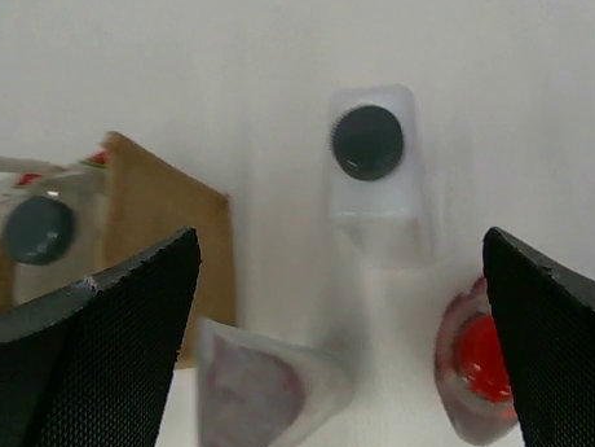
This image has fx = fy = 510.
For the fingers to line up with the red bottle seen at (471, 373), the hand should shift 4.7 cm to the right.
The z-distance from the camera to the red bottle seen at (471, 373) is 18.4 cm.
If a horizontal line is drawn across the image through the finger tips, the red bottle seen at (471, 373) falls below it.
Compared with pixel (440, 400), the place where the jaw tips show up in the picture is higher.
